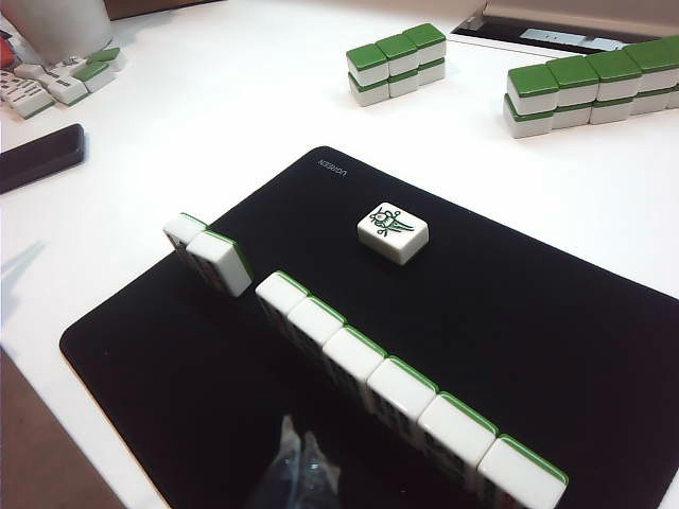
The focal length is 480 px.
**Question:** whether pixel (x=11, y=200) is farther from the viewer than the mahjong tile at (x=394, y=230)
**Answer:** yes

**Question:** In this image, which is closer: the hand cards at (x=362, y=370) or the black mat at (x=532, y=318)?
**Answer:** the hand cards

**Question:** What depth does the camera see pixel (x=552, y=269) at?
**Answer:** about 13.0 inches

